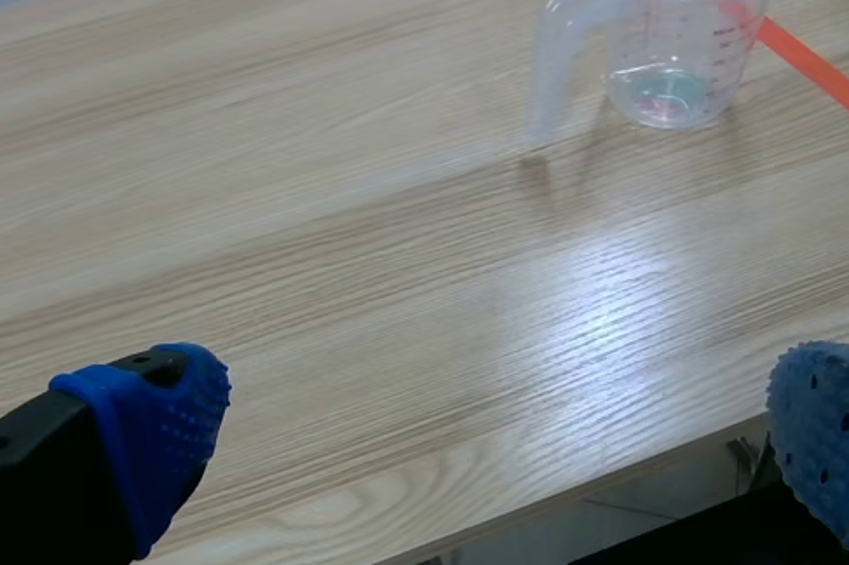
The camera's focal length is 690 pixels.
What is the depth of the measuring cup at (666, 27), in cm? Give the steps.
Physical span ~ 11.2 cm
Edges: (539, 27), (759, 27)
Apparent span = 759 - 539 = 220 px
Depth = focal length * physical span / apparent span = 690 * 11.2 / 220 = 35.1 cm
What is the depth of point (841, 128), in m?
0.384
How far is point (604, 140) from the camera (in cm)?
40.0
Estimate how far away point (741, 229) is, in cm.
34.9
